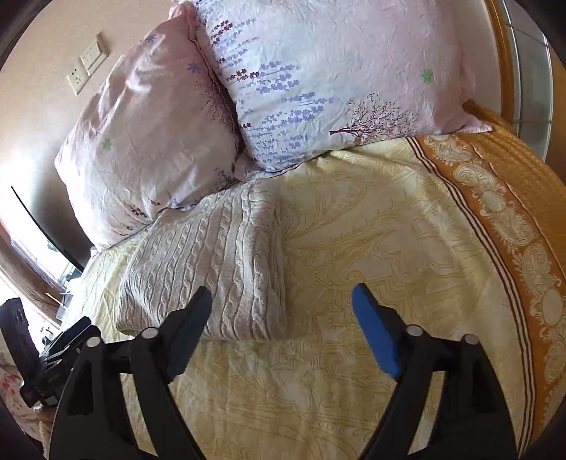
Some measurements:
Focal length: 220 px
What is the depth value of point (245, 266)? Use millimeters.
185 millimeters.
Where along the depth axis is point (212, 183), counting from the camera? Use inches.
14.7 inches.
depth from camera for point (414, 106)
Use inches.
9.2 inches.
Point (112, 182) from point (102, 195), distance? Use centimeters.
5.3 centimeters.
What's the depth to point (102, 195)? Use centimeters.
33.4 centimeters.
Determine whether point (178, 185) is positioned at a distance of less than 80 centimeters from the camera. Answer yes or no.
Yes.
